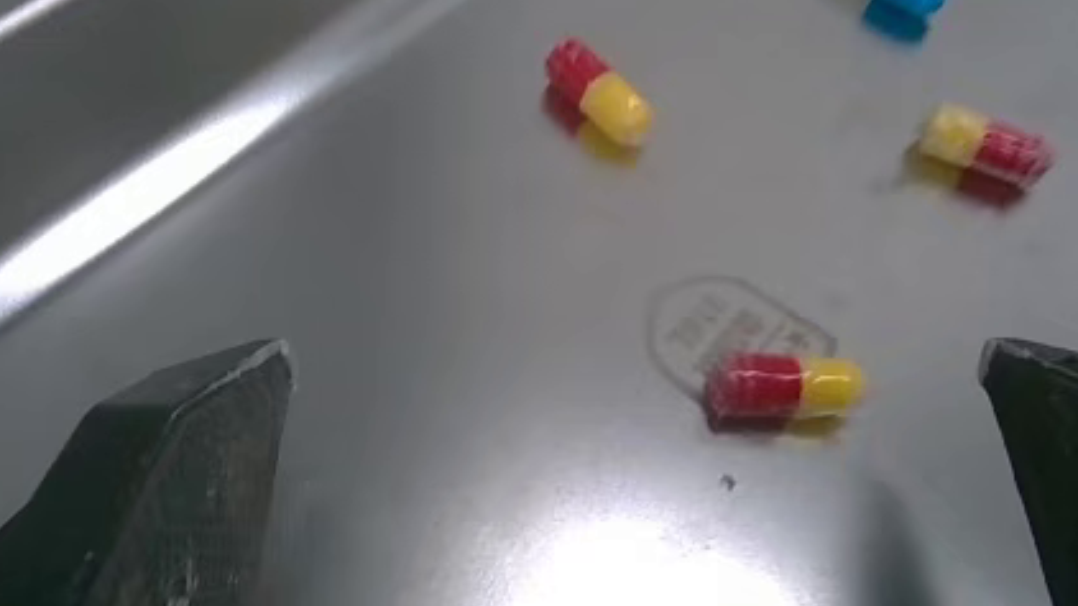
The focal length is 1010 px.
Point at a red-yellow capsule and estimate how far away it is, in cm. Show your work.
Location: (581, 72)
Edge pixels: (556, 52), (645, 136)
Apparent size = √((645 - 556)² + (136 - 52)²) = 122 px
True size ≈ 1.9 cm
Distance from the camera = focal length · true size / apparent size = 1010 · 1.9 / 122 = 15.7 cm
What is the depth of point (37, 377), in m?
0.111
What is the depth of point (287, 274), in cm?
12.4
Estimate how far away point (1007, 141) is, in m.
0.145
